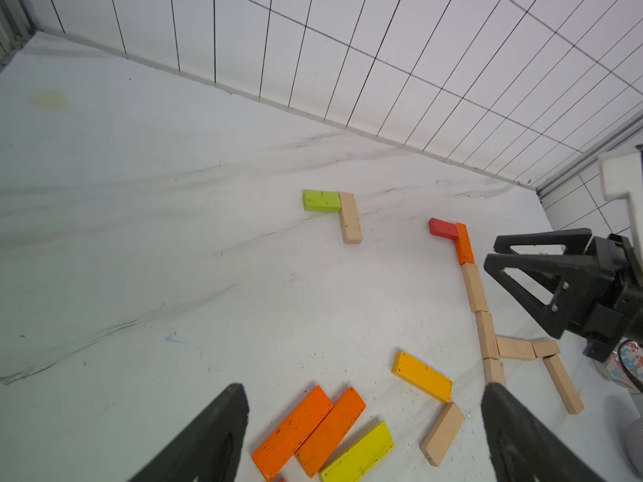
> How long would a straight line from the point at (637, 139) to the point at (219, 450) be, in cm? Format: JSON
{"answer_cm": 97.8}
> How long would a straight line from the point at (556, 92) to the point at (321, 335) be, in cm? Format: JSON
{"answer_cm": 67.3}
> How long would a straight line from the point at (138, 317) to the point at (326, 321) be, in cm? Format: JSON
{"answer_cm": 21.0}
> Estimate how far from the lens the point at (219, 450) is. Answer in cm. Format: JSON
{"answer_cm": 8.3}
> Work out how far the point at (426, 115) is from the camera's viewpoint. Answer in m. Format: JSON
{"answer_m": 0.575}
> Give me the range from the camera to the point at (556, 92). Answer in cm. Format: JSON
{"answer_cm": 51.9}
